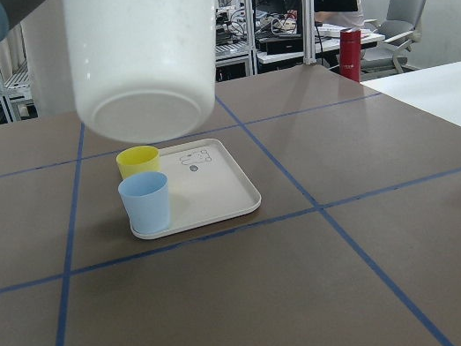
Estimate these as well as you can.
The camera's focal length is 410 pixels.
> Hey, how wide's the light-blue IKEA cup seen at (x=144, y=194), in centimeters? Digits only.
6.6
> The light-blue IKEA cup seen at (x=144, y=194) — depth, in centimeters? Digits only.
66.4
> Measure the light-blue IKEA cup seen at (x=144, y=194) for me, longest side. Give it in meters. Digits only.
0.099
